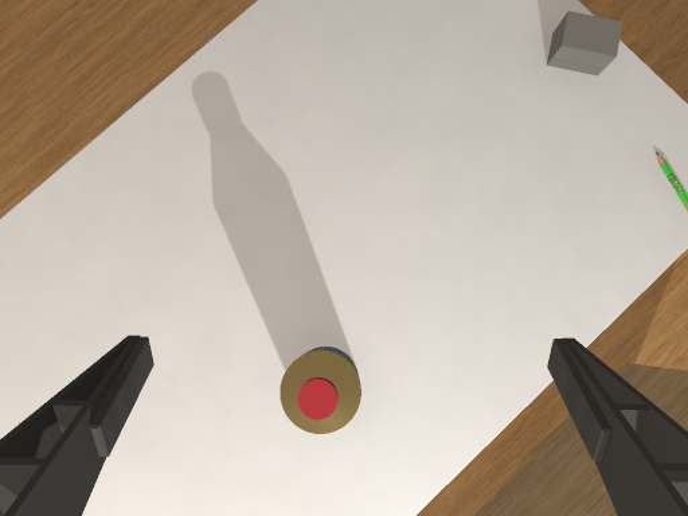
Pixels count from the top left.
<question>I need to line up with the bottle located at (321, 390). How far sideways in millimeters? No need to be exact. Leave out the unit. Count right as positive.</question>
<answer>-21</answer>
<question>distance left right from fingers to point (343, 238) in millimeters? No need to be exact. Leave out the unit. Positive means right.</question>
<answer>-7</answer>
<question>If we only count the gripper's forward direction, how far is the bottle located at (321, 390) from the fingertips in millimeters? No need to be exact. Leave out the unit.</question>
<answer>202</answer>
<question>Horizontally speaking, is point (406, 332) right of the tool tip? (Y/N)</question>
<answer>Y</answer>
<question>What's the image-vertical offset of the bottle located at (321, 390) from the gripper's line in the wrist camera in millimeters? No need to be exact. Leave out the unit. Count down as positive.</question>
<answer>197</answer>
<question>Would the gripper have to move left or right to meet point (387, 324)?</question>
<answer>right</answer>
